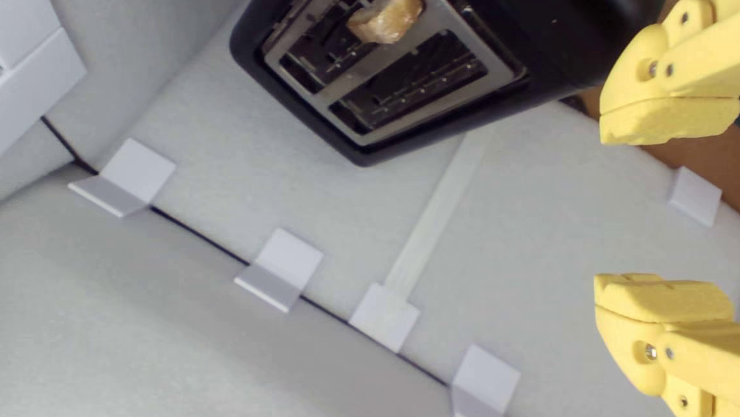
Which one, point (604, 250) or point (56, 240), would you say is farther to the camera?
point (604, 250)

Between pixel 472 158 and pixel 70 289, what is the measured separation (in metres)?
0.519

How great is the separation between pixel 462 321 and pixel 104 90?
0.494 m

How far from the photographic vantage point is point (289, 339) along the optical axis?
1.692 feet

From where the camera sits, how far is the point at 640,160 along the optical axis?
76.4cm

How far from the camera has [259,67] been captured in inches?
19.73

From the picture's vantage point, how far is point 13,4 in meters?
0.323

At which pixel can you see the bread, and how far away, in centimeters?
(388,10), 34.4 centimeters

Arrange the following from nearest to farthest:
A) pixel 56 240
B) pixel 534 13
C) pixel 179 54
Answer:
pixel 534 13 → pixel 56 240 → pixel 179 54

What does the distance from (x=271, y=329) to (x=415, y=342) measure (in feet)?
0.602

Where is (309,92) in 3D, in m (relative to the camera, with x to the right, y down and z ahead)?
(-0.063, -0.121, 0.498)

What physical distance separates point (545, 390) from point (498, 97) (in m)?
0.393

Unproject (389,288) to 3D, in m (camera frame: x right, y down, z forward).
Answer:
(0.025, 0.101, 0.605)

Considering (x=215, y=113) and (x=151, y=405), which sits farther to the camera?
(x=215, y=113)

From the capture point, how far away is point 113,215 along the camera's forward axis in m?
0.517

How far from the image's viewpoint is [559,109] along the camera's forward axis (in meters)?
0.762

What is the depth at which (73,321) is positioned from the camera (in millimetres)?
408

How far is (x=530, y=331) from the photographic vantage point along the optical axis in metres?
0.633
